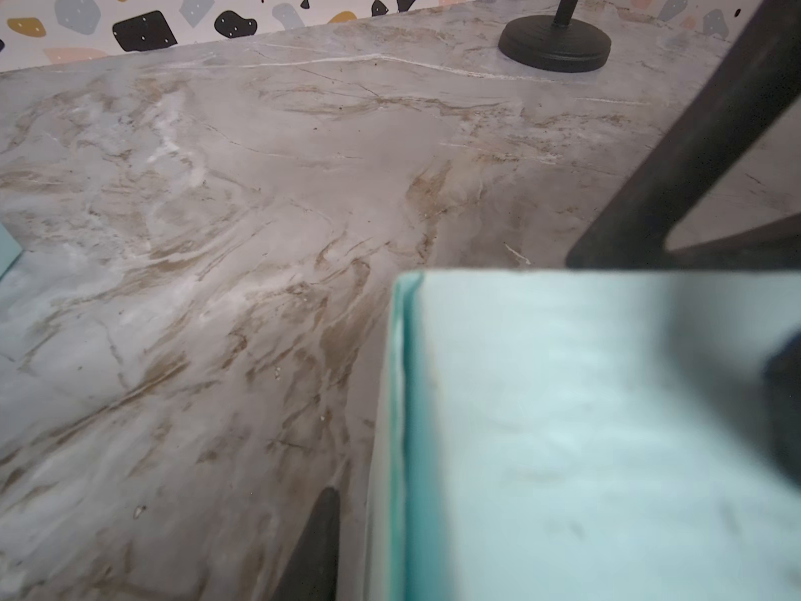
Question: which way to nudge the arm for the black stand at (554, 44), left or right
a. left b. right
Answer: b. right

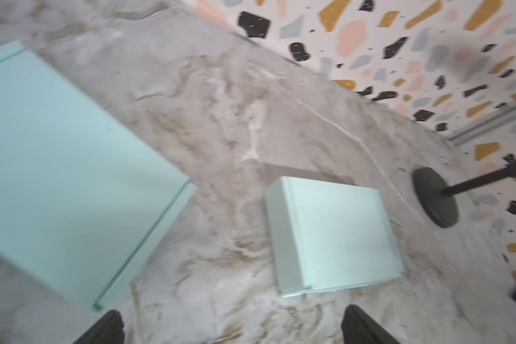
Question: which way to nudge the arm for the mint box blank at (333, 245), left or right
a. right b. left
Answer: a. right

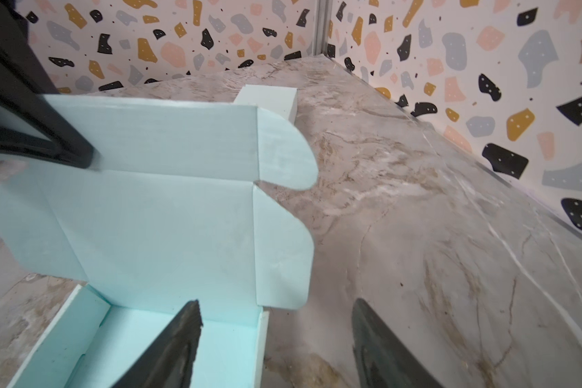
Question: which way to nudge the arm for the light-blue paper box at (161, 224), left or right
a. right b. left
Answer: b. left

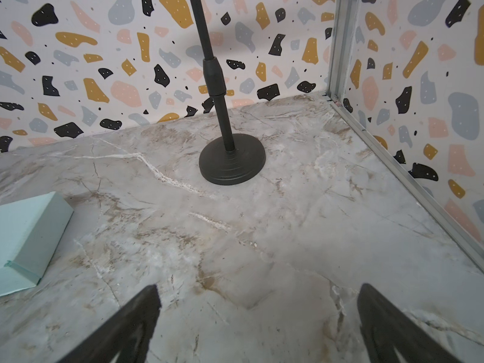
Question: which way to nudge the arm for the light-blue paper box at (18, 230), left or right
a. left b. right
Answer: a. left

